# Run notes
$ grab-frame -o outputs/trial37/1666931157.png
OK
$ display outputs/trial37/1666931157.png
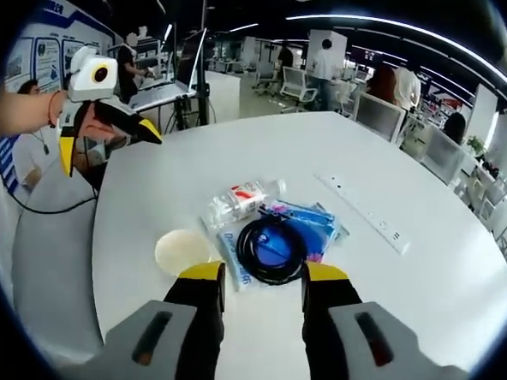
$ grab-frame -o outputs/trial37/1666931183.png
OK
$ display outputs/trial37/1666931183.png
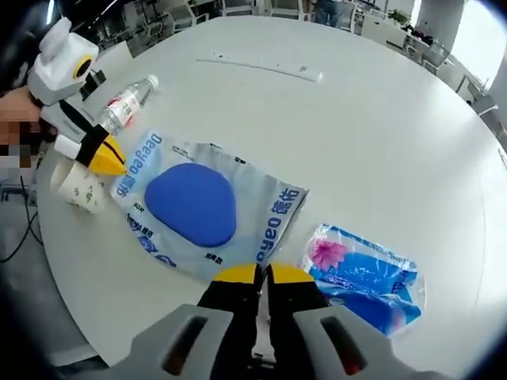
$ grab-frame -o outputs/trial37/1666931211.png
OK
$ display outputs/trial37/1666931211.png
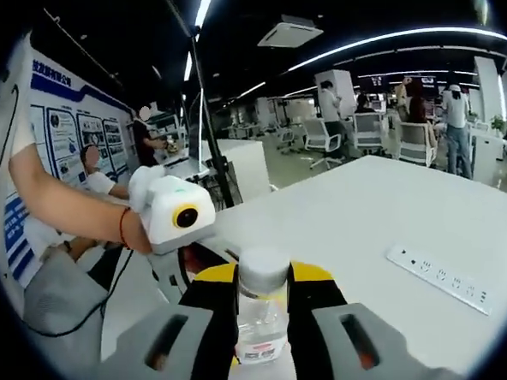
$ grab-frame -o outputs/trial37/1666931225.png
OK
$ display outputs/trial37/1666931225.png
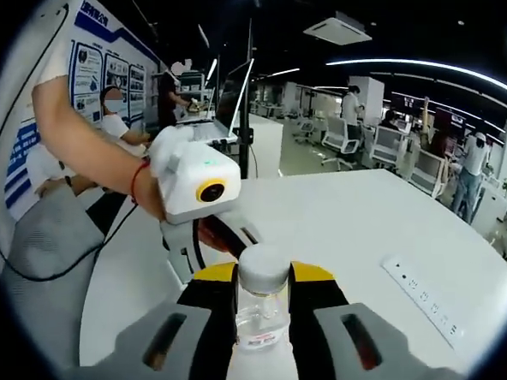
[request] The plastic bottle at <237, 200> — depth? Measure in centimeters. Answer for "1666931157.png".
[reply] Approx. 31.0 centimetres
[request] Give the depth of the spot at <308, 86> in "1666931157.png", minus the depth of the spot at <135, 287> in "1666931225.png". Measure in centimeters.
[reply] 248.2 centimetres
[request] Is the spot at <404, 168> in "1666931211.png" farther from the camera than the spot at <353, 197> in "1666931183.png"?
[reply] Yep
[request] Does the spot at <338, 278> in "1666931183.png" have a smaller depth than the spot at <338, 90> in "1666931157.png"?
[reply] Yep
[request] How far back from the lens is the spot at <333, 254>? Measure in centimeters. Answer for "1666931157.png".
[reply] Approx. 28.7 centimetres
